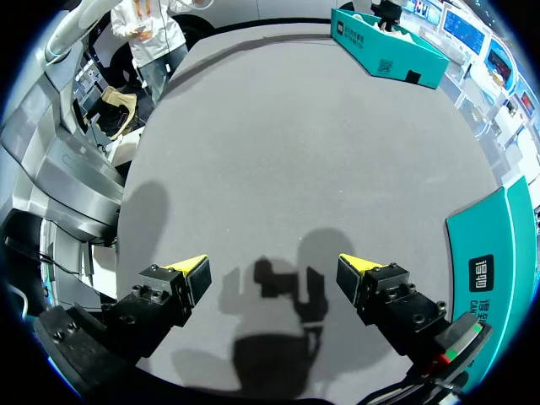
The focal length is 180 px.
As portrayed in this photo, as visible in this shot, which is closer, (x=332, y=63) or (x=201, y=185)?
(x=201, y=185)

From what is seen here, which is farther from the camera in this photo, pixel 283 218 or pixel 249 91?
pixel 249 91

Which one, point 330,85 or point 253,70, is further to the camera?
point 253,70

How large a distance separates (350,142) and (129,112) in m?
1.948

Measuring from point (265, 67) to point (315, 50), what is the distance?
206 mm

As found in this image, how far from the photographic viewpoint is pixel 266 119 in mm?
309

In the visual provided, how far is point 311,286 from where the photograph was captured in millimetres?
199

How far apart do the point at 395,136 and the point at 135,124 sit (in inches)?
84.26

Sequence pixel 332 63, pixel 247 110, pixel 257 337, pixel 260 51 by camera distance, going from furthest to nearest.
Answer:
pixel 260 51 > pixel 332 63 > pixel 247 110 > pixel 257 337

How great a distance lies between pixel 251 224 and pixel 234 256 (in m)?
0.048

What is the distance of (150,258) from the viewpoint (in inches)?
9.01

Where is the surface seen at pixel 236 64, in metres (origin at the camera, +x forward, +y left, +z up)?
(0.421, 0.109, 0.385)

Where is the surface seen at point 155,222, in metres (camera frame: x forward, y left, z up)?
(0.253, 0.200, -0.047)

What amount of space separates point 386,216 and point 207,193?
0.886 ft

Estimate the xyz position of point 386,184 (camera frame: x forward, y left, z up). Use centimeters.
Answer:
(23.8, -17.6, 1.6)

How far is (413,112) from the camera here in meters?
0.293

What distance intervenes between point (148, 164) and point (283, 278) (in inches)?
13.34

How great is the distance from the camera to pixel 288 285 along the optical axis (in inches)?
7.95

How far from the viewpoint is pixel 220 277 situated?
213 mm

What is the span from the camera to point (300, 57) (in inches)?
15.94

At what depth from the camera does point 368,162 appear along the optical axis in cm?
25.5

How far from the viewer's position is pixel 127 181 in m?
0.296

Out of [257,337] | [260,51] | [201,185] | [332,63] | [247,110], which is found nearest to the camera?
[257,337]
